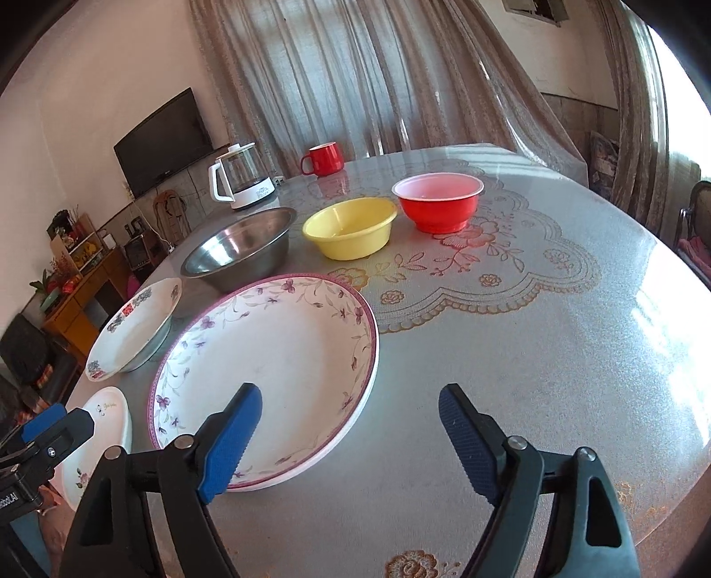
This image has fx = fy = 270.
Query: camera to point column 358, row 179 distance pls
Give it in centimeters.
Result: About 58.8 cm
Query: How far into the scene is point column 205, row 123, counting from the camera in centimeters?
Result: About 148.6 cm
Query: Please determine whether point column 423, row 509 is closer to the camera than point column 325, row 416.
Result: Yes
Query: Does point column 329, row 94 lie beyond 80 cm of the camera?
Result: Yes
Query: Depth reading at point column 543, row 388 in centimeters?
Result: About 14.0 cm
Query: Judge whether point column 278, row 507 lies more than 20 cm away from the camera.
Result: No
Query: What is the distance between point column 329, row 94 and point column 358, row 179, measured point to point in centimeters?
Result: About 135.7 cm
